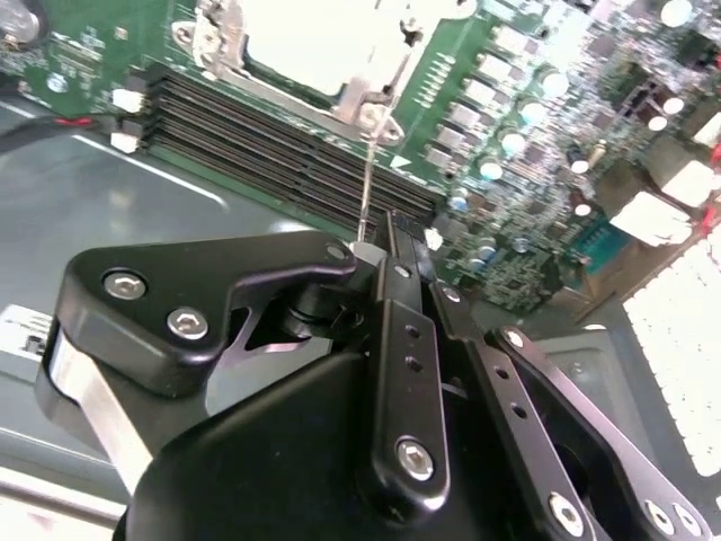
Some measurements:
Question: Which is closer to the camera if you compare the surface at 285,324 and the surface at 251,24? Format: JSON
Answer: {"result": "surface at 285,324"}

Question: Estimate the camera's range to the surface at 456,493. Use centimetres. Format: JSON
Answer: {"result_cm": 6.9}

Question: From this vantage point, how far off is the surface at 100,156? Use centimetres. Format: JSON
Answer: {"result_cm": 20.7}

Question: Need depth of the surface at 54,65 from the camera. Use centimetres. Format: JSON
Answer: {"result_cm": 19.5}

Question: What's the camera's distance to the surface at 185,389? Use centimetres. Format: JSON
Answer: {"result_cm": 7.2}

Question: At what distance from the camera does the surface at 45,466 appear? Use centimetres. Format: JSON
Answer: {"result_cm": 12.8}

